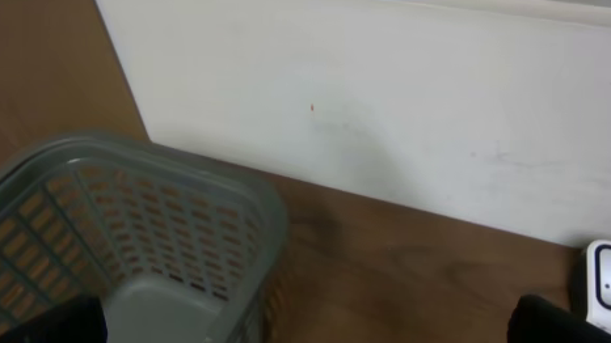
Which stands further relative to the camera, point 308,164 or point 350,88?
point 308,164

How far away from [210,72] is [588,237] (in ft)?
2.09

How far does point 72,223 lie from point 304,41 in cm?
37.2

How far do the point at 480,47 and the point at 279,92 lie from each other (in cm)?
29.2

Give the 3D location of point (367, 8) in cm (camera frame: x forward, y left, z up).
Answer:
(51.3, -7.5, 19.8)

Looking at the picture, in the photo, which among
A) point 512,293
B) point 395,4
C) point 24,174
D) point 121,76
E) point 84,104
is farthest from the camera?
point 121,76

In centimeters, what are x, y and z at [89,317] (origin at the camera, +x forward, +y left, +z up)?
(9.1, 4.6, -3.1)

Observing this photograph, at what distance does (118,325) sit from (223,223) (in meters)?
0.26

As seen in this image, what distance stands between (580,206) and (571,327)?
63.8cm

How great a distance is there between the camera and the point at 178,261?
55.8 cm

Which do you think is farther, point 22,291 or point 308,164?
point 308,164

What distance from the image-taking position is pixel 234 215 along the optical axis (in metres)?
0.45

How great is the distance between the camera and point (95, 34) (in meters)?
0.65

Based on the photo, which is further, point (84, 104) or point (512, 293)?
point (84, 104)

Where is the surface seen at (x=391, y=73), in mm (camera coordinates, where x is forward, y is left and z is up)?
(564, -114, 130)

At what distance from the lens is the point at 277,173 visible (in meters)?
0.80

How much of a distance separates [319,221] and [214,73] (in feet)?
0.97

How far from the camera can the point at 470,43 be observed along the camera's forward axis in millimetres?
499

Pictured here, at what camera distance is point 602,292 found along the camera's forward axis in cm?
54.0

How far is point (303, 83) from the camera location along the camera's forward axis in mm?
627

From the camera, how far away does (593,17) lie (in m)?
0.44

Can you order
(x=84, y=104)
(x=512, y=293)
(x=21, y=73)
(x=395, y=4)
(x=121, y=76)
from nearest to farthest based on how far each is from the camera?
(x=395, y=4) < (x=21, y=73) < (x=512, y=293) < (x=84, y=104) < (x=121, y=76)

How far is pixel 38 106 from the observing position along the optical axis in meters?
0.59
